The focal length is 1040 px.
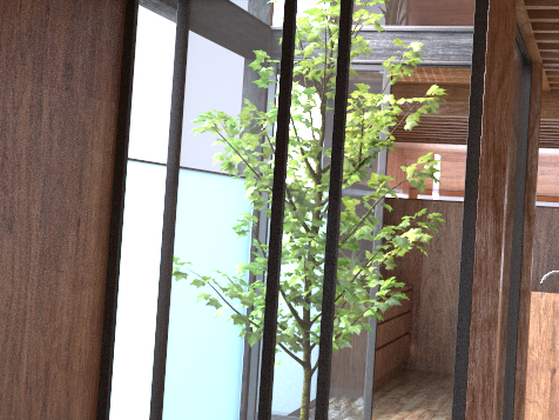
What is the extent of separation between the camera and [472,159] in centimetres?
409

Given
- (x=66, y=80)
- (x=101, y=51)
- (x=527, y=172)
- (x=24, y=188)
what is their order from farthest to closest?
1. (x=527, y=172)
2. (x=101, y=51)
3. (x=66, y=80)
4. (x=24, y=188)

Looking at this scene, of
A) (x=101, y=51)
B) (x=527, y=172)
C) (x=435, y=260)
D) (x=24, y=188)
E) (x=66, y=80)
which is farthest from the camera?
(x=435, y=260)

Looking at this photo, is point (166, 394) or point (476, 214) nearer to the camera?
point (476, 214)

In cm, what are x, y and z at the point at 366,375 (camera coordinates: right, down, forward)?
(52, 98, 626)

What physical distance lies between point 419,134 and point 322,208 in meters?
5.26

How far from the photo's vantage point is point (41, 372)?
401 centimetres

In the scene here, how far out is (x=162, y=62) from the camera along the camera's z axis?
4458 millimetres

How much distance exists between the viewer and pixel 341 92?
4258 millimetres

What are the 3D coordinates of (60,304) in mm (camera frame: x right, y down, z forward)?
(-866, 371, 4117)

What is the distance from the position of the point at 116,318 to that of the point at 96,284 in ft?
0.61

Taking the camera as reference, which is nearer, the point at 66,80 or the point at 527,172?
the point at 66,80

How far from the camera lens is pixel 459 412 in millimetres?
4087

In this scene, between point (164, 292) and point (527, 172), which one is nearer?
point (164, 292)

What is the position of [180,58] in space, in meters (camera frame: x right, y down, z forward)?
(-0.43, -0.65, 4.43)

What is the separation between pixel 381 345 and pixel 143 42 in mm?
4328

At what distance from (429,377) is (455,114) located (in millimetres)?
2758

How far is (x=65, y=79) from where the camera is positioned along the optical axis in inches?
159

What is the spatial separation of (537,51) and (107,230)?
8.48 ft

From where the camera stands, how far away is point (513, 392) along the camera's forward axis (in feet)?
19.6

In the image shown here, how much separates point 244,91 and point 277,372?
1.17 metres

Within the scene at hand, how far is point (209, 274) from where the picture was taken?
14.3ft

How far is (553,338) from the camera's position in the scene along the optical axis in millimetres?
6782
